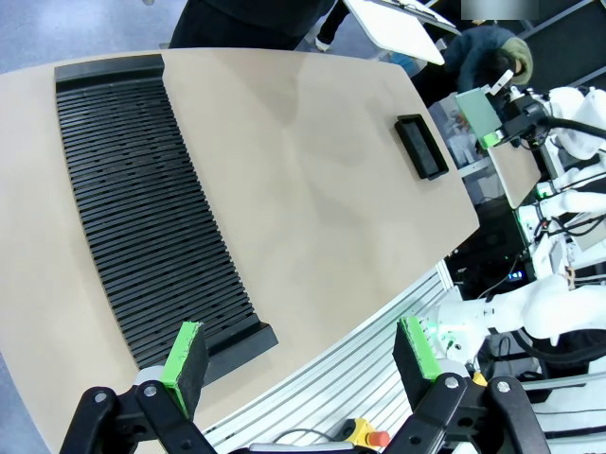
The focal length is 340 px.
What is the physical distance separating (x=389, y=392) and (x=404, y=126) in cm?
71.0

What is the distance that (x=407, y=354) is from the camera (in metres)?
0.121

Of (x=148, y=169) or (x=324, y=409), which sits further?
(x=324, y=409)

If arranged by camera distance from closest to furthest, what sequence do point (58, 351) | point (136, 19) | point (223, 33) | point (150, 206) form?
1. point (58, 351)
2. point (150, 206)
3. point (223, 33)
4. point (136, 19)

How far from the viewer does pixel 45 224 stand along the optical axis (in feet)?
1.150

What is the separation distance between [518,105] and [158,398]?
2.455 feet

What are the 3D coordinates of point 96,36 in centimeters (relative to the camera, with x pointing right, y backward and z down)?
(-106.9, -134.6, -101.5)

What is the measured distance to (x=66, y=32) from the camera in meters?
1.247

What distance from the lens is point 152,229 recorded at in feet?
1.378

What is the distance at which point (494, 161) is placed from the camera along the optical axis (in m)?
1.683

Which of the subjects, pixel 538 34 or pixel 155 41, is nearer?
pixel 155 41

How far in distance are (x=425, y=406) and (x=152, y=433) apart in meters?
0.087

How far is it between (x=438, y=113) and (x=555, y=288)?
2802 millimetres

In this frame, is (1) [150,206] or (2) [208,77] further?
(2) [208,77]

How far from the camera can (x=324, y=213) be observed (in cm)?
63.1

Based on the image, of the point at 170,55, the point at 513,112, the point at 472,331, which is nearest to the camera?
the point at 170,55

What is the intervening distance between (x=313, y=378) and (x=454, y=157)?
6.306 feet

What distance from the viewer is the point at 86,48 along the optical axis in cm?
130.5

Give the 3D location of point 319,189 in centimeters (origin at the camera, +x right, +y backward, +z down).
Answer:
(3.2, -64.2, -8.0)

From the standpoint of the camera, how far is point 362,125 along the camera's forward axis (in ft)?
2.578

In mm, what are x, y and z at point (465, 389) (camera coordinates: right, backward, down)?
(51, -92, 50)

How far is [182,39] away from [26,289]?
2.205 feet

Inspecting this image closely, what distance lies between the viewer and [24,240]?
32.9cm
